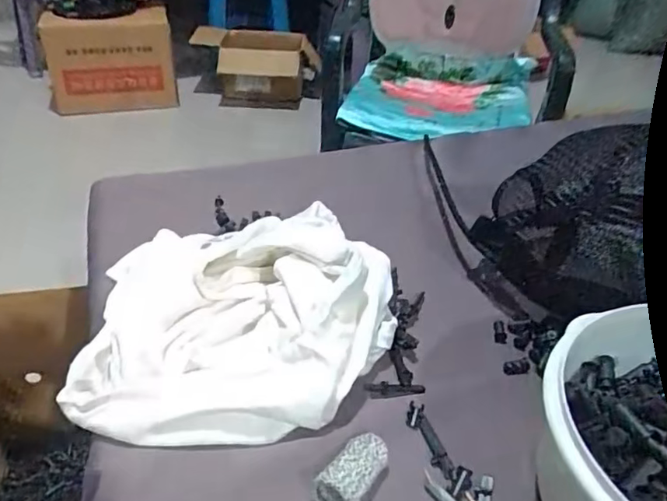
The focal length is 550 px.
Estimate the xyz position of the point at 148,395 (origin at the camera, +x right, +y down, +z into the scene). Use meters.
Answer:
(-0.107, 0.084, 0.317)

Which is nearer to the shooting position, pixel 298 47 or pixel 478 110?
pixel 478 110

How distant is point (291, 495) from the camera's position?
0.289 metres

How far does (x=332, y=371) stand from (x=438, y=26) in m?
0.972

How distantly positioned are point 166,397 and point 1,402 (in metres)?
0.606

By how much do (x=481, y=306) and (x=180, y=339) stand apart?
217 millimetres

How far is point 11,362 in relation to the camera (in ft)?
2.494

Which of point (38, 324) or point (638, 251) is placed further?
point (38, 324)

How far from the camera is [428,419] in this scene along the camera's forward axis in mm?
327

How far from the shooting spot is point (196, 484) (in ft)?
0.961

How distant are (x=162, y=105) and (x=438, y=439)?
179.0 centimetres

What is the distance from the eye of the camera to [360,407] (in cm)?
33.3

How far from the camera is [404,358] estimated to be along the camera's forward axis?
36.6 cm

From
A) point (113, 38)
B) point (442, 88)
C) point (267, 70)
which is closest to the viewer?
point (442, 88)

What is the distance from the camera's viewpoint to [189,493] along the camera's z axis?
0.288 meters

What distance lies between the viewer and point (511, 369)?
1.181 feet

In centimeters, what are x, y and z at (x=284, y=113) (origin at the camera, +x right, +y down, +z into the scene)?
(-17.2, -48.7, 194.1)

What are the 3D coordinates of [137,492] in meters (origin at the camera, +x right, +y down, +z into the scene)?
(-0.103, 0.127, 0.288)

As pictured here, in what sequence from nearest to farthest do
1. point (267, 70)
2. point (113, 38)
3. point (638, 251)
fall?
point (638, 251), point (113, 38), point (267, 70)

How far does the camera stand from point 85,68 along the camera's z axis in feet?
5.856

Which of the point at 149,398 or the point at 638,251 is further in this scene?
the point at 638,251

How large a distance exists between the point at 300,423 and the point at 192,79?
1900 mm

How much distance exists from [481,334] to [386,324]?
73 millimetres
